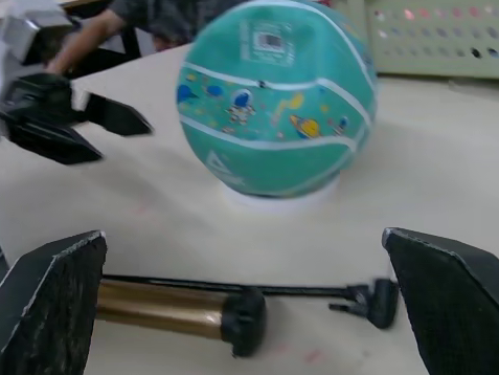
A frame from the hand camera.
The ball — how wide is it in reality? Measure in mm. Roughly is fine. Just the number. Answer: 155
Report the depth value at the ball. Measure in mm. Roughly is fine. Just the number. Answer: 315
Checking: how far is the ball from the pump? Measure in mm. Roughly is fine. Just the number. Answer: 174
